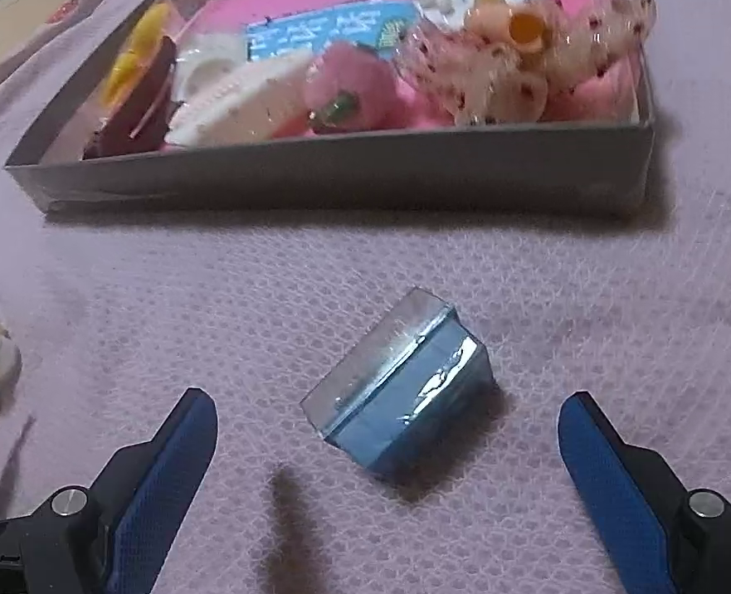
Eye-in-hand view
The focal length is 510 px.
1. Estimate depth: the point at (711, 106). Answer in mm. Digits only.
160
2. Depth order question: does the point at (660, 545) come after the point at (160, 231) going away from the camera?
no
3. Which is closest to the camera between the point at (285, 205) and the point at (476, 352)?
point at (476, 352)
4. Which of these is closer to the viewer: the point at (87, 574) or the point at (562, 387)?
point at (87, 574)
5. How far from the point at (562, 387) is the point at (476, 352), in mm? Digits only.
33
